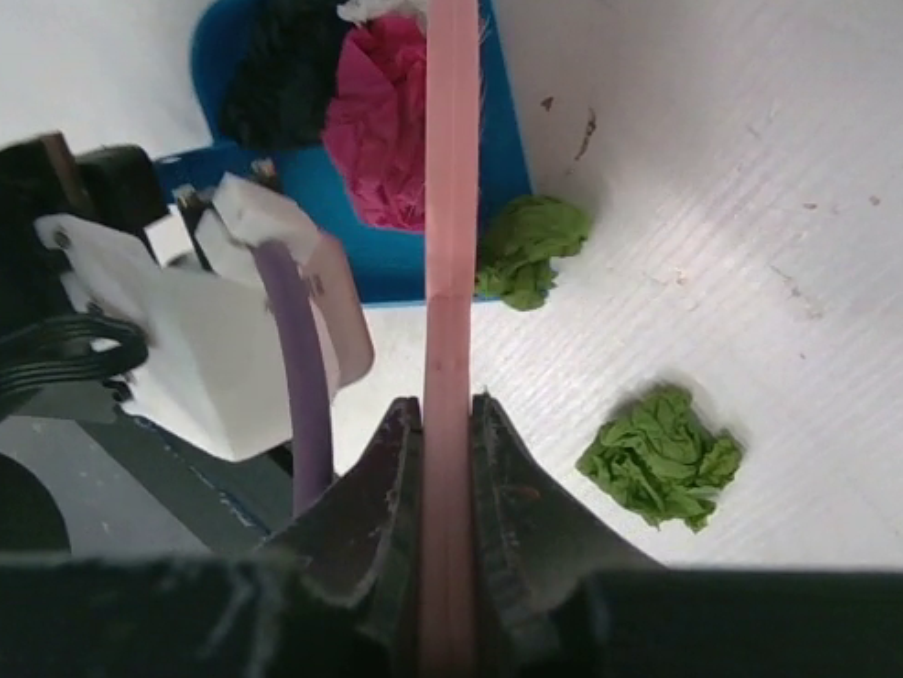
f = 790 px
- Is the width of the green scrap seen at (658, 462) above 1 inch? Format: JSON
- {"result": true}
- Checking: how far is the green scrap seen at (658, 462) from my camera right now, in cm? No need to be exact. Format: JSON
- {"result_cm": 28}
